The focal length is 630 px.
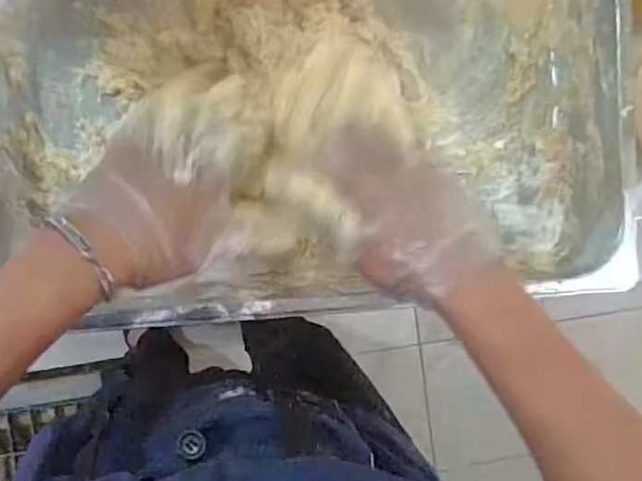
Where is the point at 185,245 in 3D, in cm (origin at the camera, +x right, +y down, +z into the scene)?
(-9.1, 0.3, 41.7)

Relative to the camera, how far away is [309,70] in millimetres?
462

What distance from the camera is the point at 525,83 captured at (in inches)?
22.45

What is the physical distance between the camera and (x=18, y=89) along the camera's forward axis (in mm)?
480

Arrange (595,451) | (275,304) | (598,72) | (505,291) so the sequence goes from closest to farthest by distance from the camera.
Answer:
1. (595,451)
2. (505,291)
3. (275,304)
4. (598,72)

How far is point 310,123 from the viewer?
468 millimetres

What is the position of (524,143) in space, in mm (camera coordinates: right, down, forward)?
(178, -86, 574)

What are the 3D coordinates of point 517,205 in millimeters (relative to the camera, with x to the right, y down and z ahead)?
(173, -31, 578)

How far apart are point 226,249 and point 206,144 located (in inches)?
3.03

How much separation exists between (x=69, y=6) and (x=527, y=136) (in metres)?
0.40

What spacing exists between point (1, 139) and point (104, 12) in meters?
0.13

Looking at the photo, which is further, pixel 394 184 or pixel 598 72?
pixel 598 72

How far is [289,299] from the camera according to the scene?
477 millimetres

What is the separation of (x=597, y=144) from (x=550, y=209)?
0.228 feet

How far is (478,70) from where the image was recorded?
563mm

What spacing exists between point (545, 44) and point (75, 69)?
402mm

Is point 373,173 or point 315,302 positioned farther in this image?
point 315,302

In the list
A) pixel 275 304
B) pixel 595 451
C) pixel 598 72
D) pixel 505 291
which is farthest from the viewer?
pixel 598 72

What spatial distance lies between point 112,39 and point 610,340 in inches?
57.72

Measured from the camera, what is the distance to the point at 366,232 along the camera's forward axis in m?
0.42

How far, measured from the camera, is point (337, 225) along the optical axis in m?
0.42

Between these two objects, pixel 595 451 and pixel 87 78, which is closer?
pixel 595 451

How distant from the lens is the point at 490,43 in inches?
22.09
